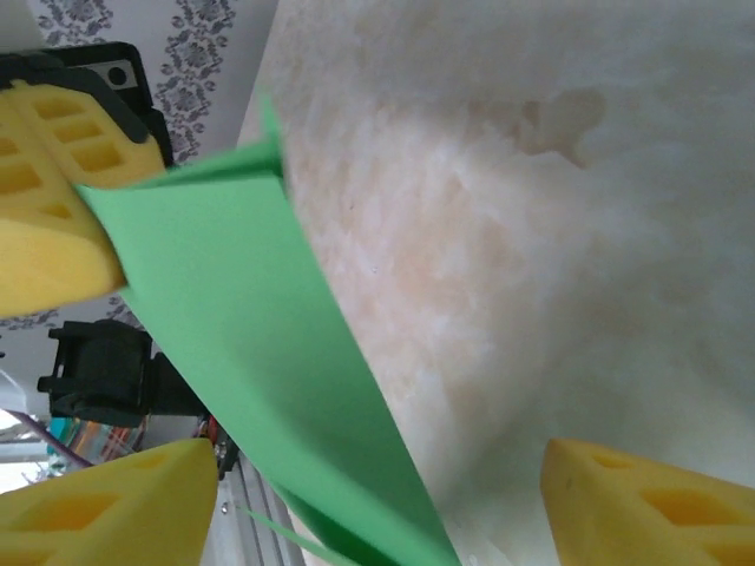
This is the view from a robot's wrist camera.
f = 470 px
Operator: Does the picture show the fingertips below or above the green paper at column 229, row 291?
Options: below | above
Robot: below
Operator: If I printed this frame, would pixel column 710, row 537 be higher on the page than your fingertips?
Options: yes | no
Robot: no
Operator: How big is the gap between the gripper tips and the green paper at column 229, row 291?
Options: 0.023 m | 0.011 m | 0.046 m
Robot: 0.046 m
